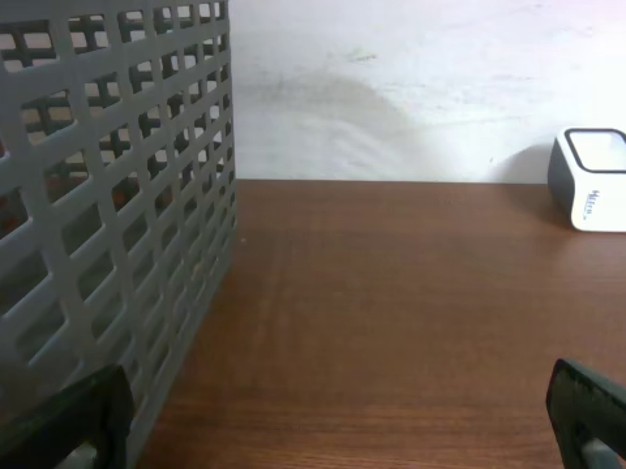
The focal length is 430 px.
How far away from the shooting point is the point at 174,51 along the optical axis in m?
0.252

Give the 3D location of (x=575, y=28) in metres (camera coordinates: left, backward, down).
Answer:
(-0.321, -0.492, -0.253)

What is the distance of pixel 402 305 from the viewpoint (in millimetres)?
385

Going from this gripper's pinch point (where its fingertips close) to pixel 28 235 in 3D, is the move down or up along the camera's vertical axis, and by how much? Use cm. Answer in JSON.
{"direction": "up", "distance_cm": 3.4}

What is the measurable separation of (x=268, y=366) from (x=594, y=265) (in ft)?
1.137

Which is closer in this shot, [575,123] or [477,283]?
[477,283]

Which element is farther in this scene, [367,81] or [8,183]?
[367,81]

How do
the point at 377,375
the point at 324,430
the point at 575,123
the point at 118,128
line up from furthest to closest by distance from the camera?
the point at 575,123
the point at 377,375
the point at 324,430
the point at 118,128

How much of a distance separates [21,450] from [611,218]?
1.817 ft

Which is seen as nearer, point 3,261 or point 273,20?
point 3,261

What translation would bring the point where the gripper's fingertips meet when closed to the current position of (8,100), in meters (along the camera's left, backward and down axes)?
(0.099, -0.041, -0.075)

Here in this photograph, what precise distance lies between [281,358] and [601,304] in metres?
0.294

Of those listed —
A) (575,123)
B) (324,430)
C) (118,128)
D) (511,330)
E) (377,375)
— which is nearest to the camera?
(118,128)

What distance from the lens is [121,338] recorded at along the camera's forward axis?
0.706 ft

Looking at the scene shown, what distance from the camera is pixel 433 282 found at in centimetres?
41.3

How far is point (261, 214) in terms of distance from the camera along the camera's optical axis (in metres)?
0.559

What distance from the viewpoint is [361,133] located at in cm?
60.6

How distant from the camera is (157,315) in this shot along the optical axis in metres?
0.254

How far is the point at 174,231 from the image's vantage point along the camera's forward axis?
0.901 feet

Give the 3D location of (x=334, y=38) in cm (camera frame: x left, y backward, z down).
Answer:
(-2.9, -54.9, -25.5)

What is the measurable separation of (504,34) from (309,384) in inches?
18.72

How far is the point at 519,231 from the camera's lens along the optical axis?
48.5 centimetres

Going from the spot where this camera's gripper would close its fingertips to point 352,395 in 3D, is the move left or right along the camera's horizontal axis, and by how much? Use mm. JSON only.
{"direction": "right", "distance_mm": 23}

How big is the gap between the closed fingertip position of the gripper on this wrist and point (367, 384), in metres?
0.232

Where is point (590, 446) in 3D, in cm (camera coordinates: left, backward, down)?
(-5.4, -7.8, 4.2)

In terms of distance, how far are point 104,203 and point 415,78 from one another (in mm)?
471

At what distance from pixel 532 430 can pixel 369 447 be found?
10.9 cm
